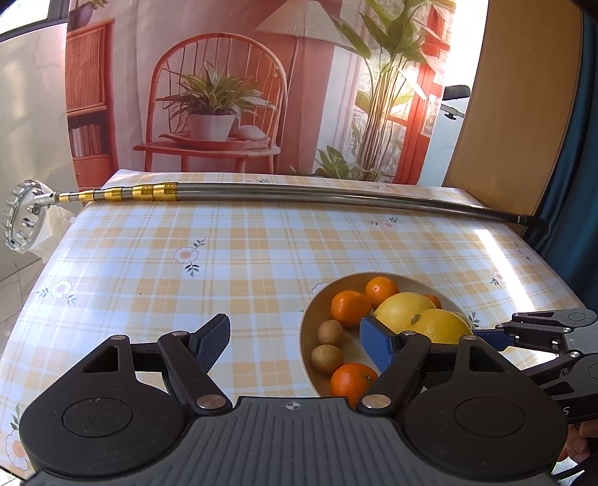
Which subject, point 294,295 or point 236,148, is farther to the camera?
point 236,148

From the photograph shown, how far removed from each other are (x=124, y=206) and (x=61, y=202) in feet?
0.489

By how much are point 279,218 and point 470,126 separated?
2.143 ft

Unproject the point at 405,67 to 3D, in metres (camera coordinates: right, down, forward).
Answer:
(0.326, -0.539, 0.690)

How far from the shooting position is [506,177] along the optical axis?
2.081 feet

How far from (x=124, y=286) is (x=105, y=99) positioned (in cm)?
71.9

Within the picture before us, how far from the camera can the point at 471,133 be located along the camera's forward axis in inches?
25.95

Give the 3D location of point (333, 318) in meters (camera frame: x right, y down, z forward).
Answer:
(0.032, 0.070, 0.254)

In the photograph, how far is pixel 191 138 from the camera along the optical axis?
76.2 centimetres

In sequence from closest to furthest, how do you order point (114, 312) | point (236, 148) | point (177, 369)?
point (177, 369), point (114, 312), point (236, 148)

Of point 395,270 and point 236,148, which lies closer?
point 395,270

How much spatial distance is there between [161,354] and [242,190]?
0.376 m

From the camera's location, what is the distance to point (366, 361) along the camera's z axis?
0.233m

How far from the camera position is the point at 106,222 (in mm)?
350

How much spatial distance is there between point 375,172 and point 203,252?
0.717 metres

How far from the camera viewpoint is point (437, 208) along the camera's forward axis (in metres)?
0.514

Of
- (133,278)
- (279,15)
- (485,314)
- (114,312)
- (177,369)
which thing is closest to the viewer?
(177,369)

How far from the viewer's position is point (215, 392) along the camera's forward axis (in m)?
0.059

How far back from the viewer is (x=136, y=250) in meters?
0.314

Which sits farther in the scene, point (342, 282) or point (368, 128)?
point (368, 128)

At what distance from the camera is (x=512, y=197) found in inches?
25.28

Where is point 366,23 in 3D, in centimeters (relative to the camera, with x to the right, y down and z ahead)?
(19.7, -63.0, 60.4)

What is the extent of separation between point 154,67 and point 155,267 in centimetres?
65.8
